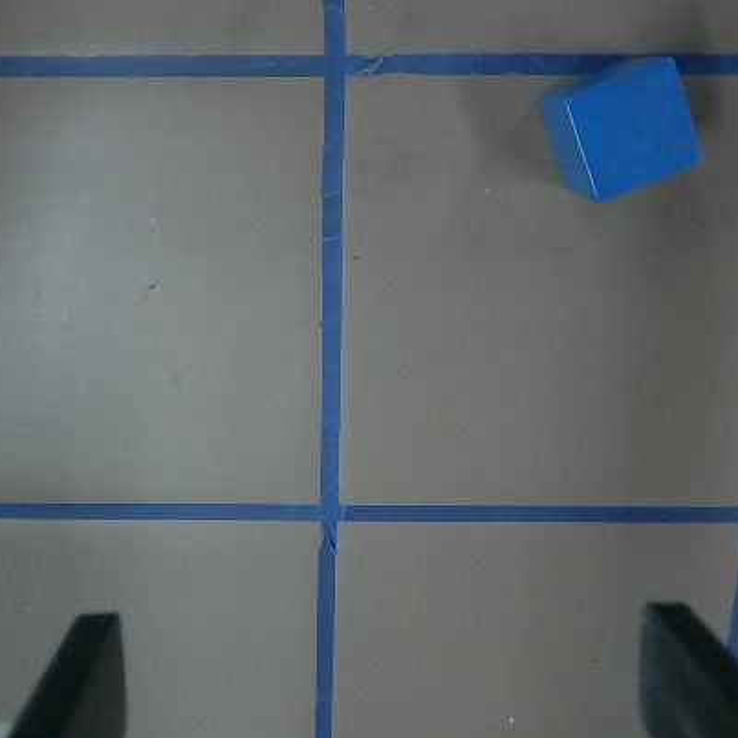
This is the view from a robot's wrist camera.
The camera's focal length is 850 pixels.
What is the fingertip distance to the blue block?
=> 27.8 centimetres.
